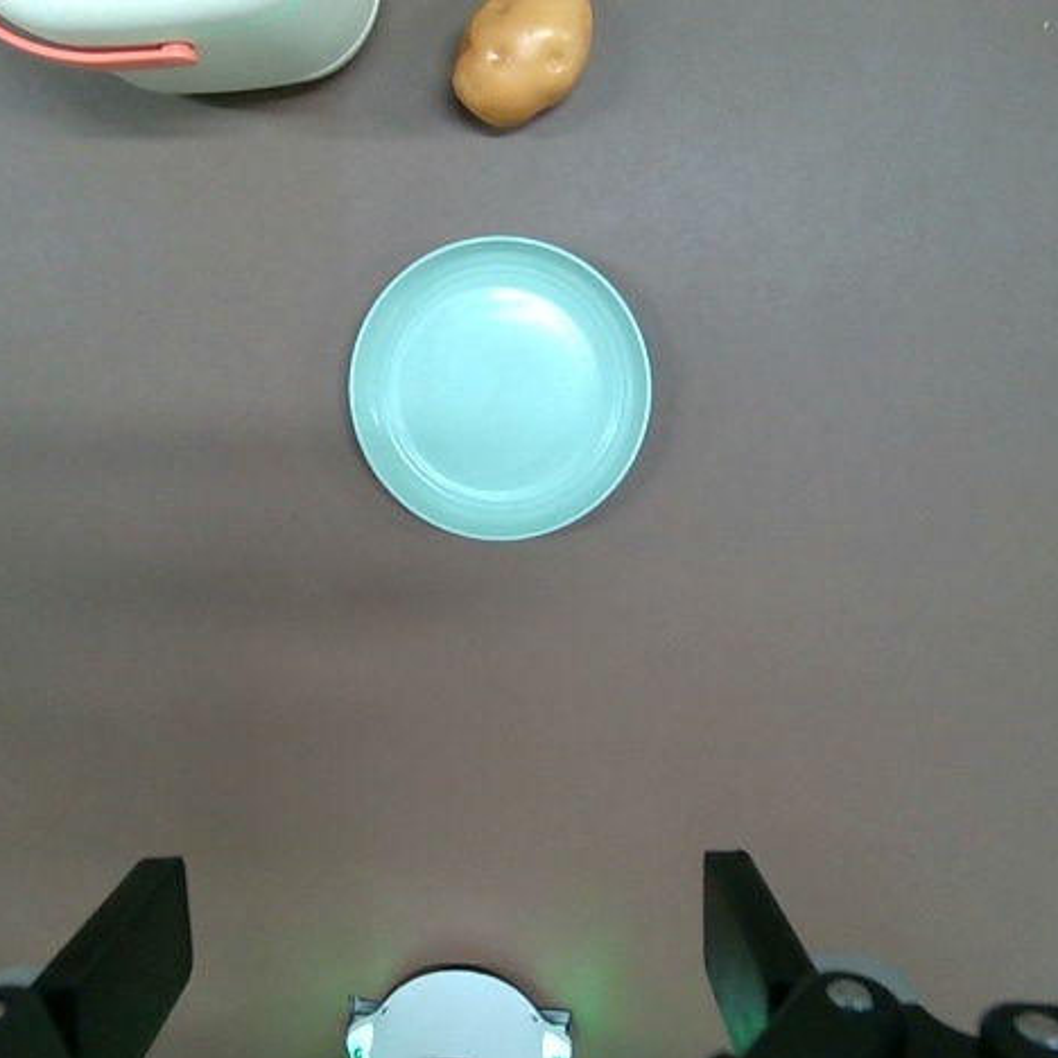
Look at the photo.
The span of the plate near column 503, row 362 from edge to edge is 0.203 m.
